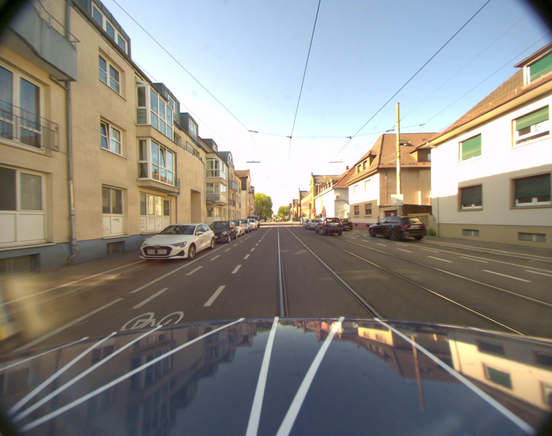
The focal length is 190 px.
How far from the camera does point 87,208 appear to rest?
7151 millimetres

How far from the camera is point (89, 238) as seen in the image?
719 centimetres

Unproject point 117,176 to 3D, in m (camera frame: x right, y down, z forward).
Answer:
(-7.00, -1.93, 8.51)

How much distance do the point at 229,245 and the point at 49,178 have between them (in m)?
7.96

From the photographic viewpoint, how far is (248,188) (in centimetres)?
4506

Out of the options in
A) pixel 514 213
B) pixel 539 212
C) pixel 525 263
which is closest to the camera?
pixel 525 263

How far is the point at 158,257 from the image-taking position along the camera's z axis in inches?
261

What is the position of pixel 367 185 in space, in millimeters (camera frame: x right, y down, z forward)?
(11572, -4426, 24859)

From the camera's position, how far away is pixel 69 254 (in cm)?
641

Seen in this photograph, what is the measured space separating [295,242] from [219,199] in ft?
42.3

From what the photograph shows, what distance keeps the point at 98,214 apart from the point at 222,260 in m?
5.06

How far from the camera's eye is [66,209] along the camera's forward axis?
21.0 ft

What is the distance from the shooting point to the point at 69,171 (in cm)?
651

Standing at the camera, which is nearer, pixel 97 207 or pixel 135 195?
pixel 97 207

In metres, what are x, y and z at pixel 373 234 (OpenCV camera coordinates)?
(7.74, 1.18, 15.56)

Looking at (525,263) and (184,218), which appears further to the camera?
(184,218)

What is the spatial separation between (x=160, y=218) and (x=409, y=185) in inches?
950

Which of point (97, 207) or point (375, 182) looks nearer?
point (97, 207)

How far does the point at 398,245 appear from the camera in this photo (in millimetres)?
11521

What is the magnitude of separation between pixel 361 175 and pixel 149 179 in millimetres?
23483

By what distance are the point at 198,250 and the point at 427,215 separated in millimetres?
16454

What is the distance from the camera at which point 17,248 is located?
536 centimetres

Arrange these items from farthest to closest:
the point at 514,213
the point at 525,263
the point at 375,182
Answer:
the point at 375,182
the point at 514,213
the point at 525,263
